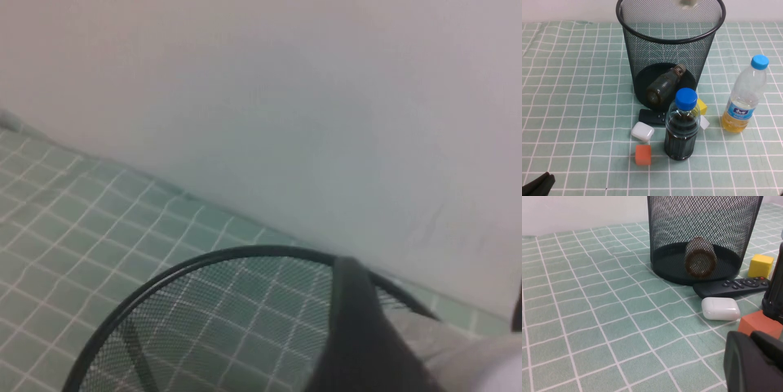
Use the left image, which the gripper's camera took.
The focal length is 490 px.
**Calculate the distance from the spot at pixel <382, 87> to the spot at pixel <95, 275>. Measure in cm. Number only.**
49.3

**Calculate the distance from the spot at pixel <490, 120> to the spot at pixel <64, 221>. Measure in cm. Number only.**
65.2

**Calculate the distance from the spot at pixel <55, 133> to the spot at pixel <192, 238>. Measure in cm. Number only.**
31.5

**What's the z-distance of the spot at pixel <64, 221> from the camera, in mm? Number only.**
816

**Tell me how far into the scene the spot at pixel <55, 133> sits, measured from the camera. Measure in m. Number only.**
0.861

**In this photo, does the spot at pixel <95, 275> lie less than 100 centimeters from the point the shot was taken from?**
Yep.

